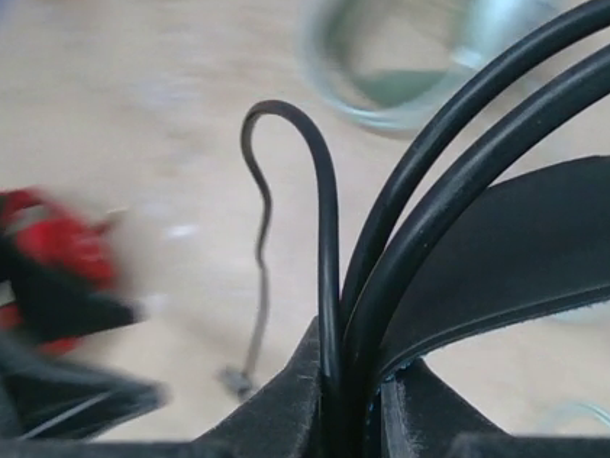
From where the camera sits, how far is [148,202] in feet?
2.046

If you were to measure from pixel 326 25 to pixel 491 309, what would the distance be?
0.568m

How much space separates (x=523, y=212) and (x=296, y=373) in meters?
0.053

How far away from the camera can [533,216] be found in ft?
0.378

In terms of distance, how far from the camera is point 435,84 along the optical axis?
0.549m

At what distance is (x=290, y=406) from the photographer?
3.53 inches

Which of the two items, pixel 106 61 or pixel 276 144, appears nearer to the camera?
pixel 276 144

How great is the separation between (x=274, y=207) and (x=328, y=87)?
0.126m

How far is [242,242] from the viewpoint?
587 mm

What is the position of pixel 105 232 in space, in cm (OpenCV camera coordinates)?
(-19.1, 0.4, 62.6)

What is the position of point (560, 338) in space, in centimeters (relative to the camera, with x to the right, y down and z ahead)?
(20.8, 8.9, 49.3)

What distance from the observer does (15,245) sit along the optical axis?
40.1 centimetres

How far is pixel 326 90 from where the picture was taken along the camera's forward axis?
23.78 inches

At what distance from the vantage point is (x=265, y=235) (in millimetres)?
583

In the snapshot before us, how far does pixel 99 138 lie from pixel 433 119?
23.00 inches

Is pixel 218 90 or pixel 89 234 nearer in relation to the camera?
pixel 89 234

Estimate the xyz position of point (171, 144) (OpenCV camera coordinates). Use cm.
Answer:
(-12.8, -8.2, 63.5)

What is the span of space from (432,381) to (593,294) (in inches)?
1.16

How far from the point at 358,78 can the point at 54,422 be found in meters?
0.403

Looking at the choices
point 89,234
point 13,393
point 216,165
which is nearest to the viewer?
point 13,393

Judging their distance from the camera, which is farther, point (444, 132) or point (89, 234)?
point (89, 234)

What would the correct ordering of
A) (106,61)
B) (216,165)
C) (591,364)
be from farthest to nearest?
(106,61) > (216,165) > (591,364)

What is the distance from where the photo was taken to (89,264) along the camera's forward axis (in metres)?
0.549
